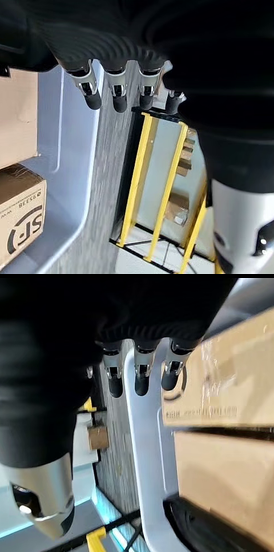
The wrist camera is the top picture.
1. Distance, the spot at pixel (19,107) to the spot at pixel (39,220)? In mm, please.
Roughly 207 mm in a straight line.
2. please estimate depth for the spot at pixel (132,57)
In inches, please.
The spot at pixel (132,57) sits about 3.9 in away.
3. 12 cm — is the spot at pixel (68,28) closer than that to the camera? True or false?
True.
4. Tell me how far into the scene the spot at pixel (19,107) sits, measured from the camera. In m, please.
Approximately 0.273 m.
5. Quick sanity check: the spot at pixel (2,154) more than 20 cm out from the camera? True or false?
True.
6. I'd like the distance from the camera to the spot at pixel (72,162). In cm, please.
35.7 cm.
